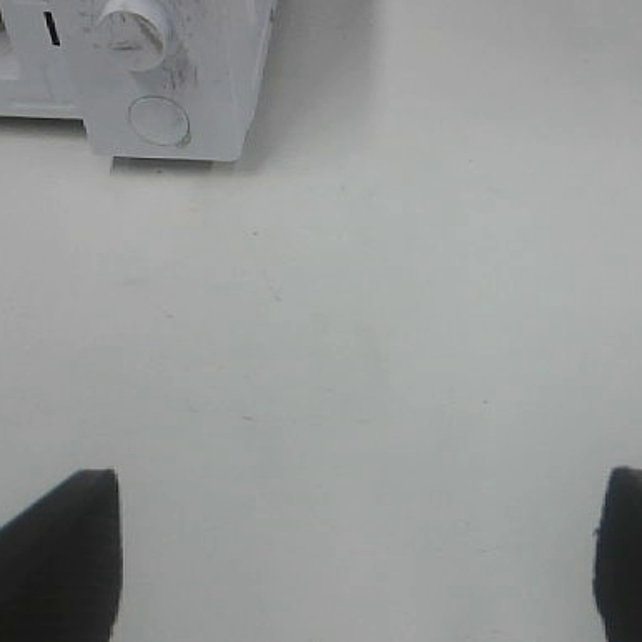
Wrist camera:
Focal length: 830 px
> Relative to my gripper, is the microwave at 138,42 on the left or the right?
Looks like left.
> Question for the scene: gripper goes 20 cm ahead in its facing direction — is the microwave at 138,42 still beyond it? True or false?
True.
